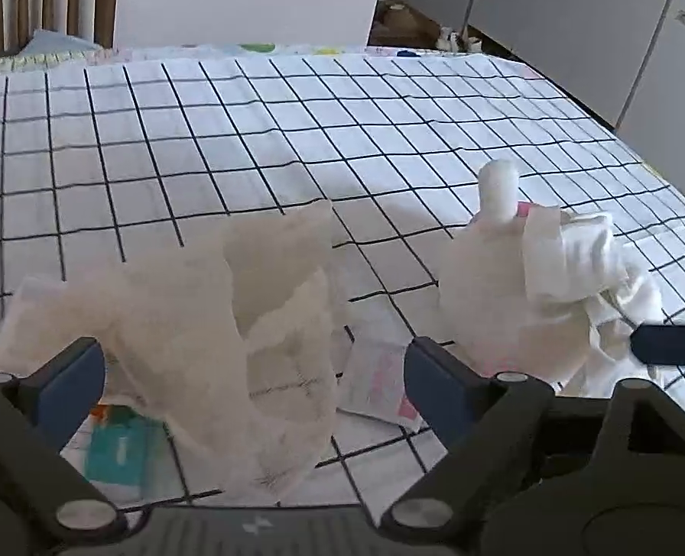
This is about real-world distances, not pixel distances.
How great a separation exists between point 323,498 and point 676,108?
2.228 meters

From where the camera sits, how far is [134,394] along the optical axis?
0.805 ft

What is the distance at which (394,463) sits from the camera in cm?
28.7

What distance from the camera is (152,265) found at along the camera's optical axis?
0.979ft

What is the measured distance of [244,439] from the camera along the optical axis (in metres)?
0.244

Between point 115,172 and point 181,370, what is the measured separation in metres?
0.215

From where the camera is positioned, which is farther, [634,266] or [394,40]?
[394,40]

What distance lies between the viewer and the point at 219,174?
42.3 centimetres

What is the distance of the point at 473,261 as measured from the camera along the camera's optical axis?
1.055ft

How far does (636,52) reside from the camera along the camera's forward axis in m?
1.965

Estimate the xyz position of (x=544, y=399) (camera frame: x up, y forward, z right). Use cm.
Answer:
(-2.2, 9.7, 3.7)

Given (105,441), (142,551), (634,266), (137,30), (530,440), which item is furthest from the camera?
(137,30)

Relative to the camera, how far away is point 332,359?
1.070 ft

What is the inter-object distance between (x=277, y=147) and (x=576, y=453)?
41.2cm

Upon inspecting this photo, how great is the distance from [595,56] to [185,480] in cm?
243.8

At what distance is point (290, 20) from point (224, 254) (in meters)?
1.202

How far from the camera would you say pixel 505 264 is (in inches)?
11.82

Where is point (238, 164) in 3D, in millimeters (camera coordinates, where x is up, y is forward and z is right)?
(89, 436, -81)

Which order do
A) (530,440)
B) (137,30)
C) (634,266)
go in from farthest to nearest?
1. (137,30)
2. (634,266)
3. (530,440)

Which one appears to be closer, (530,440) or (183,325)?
(530,440)

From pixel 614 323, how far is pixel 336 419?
155 mm

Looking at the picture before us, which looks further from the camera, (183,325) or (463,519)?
(183,325)

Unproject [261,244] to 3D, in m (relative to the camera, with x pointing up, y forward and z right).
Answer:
(0.021, 0.349, -0.049)
